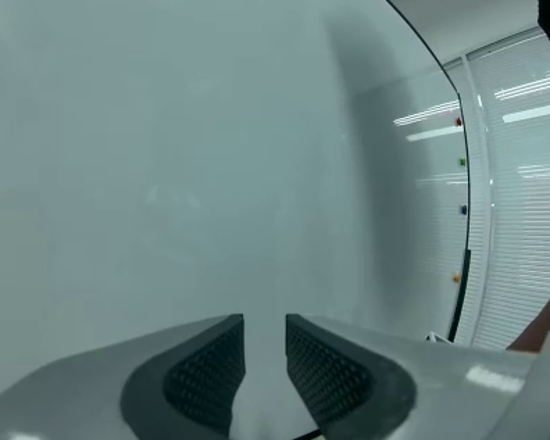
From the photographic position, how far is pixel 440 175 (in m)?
0.392

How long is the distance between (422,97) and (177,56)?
0.477 m

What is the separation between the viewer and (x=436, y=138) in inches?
15.21

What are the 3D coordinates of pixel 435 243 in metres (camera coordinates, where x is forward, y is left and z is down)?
(0.384, -0.339, 0.052)

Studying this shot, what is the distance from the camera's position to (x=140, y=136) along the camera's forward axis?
0.445ft

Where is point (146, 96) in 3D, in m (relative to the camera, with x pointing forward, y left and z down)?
(0.134, 0.102, -0.098)

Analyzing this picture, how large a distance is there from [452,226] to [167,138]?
60.7 cm

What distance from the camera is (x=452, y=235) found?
0.441 metres

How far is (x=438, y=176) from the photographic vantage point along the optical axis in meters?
0.384

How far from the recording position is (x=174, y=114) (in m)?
0.146

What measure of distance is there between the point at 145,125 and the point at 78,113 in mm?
57

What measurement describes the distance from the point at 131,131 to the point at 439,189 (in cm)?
53.2

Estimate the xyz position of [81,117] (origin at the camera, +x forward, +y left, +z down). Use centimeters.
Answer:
(11.3, 14.9, -7.8)

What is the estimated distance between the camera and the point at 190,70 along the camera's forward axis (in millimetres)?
150

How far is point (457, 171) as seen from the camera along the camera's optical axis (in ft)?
1.512

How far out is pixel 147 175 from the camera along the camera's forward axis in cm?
14.2

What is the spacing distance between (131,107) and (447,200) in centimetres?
59.5

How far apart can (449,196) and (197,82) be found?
0.558 metres
